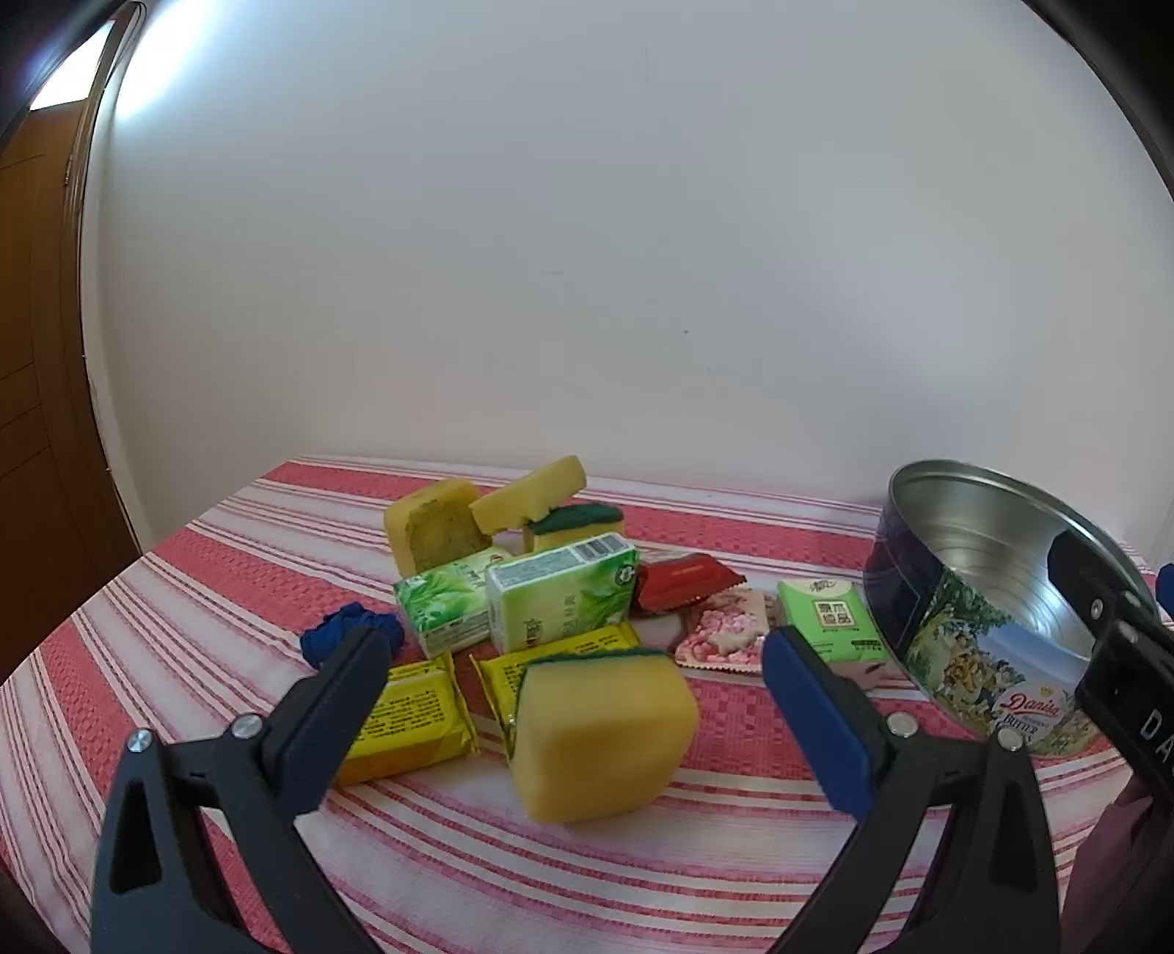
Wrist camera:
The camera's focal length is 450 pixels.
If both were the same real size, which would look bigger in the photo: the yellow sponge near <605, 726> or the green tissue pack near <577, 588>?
the yellow sponge
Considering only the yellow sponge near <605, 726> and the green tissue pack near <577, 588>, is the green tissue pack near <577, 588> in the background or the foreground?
the background
